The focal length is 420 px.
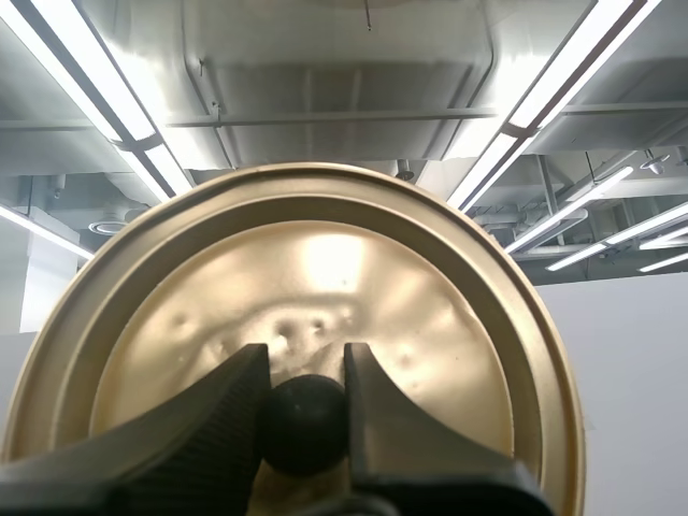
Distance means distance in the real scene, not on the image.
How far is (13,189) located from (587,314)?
3076mm

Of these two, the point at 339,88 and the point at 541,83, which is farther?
the point at 339,88

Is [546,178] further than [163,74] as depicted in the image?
Yes

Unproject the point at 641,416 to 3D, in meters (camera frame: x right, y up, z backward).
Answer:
(0.319, -0.176, -0.455)

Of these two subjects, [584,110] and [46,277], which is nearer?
[584,110]

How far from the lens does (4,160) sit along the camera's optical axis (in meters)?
2.011

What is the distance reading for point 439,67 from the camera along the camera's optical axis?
1529 mm

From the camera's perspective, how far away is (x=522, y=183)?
127.05 inches

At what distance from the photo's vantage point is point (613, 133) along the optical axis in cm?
213.9

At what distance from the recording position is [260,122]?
1.712m

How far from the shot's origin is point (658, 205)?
325.7 centimetres

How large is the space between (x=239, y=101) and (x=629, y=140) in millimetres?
1994

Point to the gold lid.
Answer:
(312, 280)

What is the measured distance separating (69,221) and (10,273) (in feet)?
1.720

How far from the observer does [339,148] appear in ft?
6.211

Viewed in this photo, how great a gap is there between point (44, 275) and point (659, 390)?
3076mm

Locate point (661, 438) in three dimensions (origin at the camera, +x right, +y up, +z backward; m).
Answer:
(0.331, -0.193, -0.441)

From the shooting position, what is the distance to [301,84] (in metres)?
1.543
